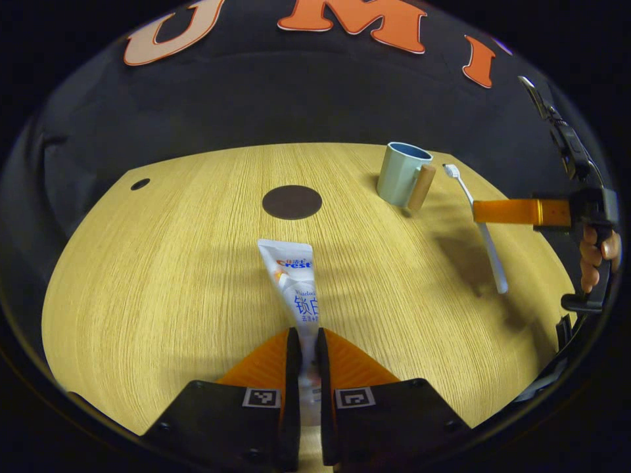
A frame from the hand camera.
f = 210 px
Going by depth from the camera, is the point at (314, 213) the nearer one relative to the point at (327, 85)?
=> yes
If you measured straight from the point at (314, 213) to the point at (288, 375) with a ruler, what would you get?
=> The point at (314, 213) and the point at (288, 375) sit about 24.6 cm from each other.
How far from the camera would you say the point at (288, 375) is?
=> The distance between the camera and the point at (288, 375) comes out to 7.6 cm.
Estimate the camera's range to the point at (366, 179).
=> The depth of the point at (366, 179) is 38.2 cm.
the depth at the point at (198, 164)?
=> The z-distance from the camera to the point at (198, 164) is 42.5 cm.
